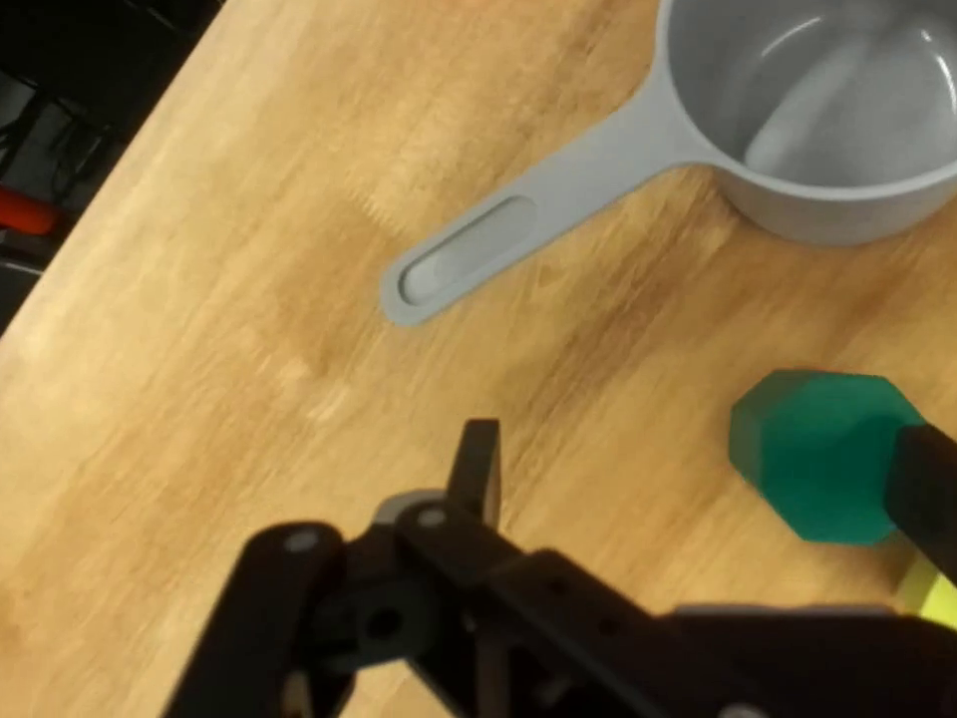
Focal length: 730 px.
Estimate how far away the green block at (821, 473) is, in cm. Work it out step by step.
Actual size: about 3.8 cm
Edge pixels: (816, 540), (831, 373)
Size in pixels = sqrt((831 - 816)^2 + (540 - 373)^2) = 168 px
Depth = focal length * actual size / size in pixels = 730 * 3.8 / 168 = 16.5 cm
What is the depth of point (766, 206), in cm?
17.4
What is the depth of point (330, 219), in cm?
26.1
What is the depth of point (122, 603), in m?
0.265
